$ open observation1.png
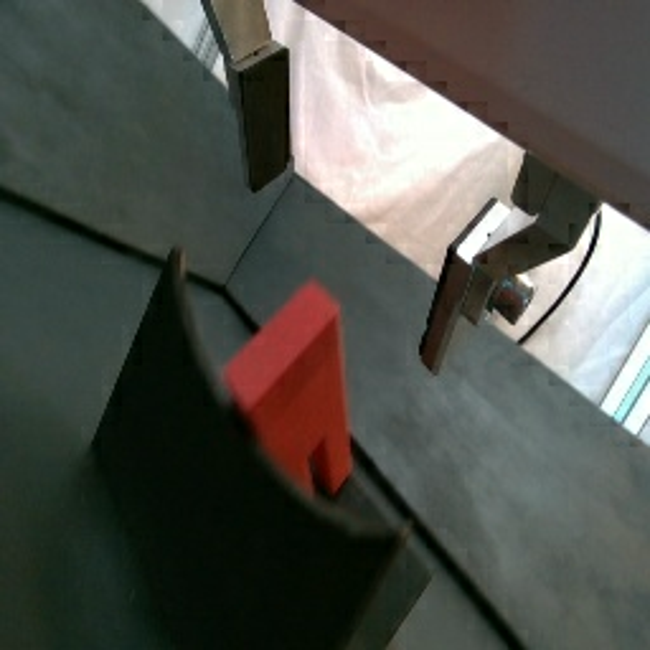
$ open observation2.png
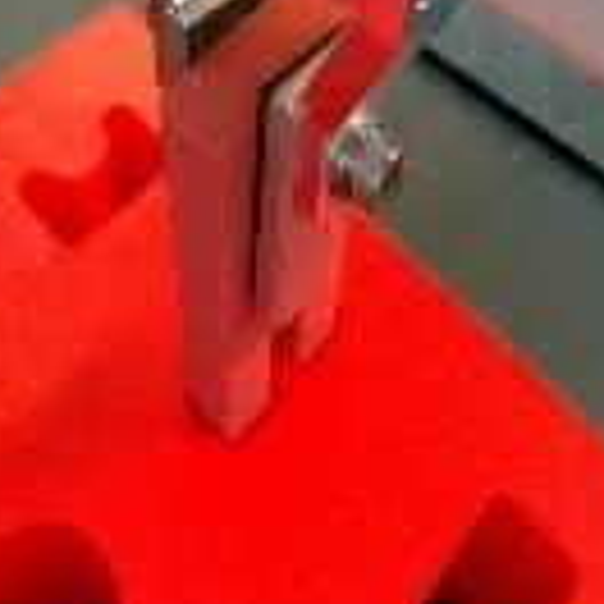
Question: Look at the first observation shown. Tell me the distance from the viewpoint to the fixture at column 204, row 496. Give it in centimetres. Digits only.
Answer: 13

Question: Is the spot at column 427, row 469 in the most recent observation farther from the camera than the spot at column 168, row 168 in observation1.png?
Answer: No.

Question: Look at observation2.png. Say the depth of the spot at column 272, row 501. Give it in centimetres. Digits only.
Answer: 17

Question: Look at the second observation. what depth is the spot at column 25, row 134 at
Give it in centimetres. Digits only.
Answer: 21

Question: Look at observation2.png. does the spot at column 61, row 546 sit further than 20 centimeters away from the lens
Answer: No.

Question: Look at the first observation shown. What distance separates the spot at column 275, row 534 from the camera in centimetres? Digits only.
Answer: 11

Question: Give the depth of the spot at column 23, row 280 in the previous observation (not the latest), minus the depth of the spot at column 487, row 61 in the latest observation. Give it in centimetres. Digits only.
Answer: -10

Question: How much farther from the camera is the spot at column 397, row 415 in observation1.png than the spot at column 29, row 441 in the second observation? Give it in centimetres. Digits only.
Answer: 20

